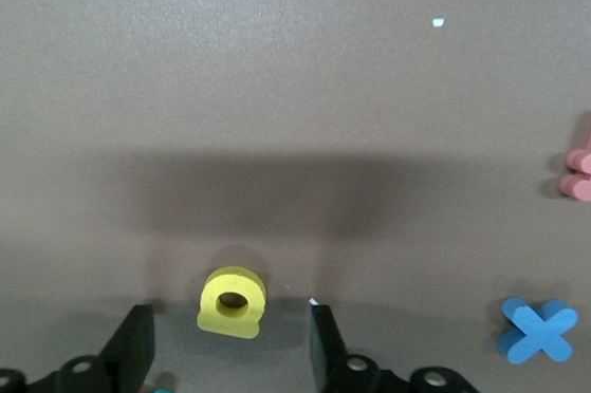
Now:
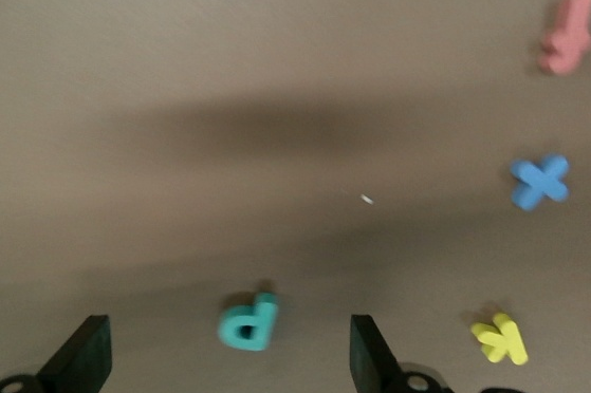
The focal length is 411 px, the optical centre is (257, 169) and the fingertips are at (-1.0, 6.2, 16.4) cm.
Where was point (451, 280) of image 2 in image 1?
out of view
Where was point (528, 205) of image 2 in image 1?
[516, 356]
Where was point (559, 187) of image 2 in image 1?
[561, 344]
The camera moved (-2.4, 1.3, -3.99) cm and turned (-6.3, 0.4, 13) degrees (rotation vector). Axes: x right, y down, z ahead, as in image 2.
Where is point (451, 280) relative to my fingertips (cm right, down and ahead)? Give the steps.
In image 1: out of view, so can't triangulate
Estimated depth ≈ 22.0 cm
Right of the camera = (x - centre x) * depth / focal length = (451 - 257) * 22.0 / 411 = 10.4 cm
Down from the camera = (y - centre y) * depth / focal length = (280 - 169) * 22.0 / 411 = 5.9 cm
Offset = (right, down, depth) - fingertips = (10.4, 5.9, 22.0) - (-1.0, 6.2, 16.4) = (11.4, -0.3, 5.6) cm
If I closed now, would that point be between the fingertips? no
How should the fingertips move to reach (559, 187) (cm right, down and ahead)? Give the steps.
In image 1: (561, 344)
Lens distortion: small
Without the rotation = (561, 344) rotated by (6.3, -0.4, -13) degrees = (573, 224)
Parallax in y = 224 - 187 = 37 px
Pixels from centre = 224 - 169 = 55 px
Depth = (focal length * move down - pixels from centre * move ahead) / parallax = (411 * 1.3 - 55 * (-3.99)) / 37 = (534.3 - (-219.45)) / 37 = 753.75 / 37 = 20.4 cm
Right of the camera ≈ 15.2 cm
Down from the camera ≈ 0.9 cm
Offset = (right, down, depth) - fingertips = (15.2, 0.9, 20.4) - (-1.0, 6.2, 16.4) = (16.2, -5.3, 4.0) cm
If I closed now, would that point be between the fingertips? no
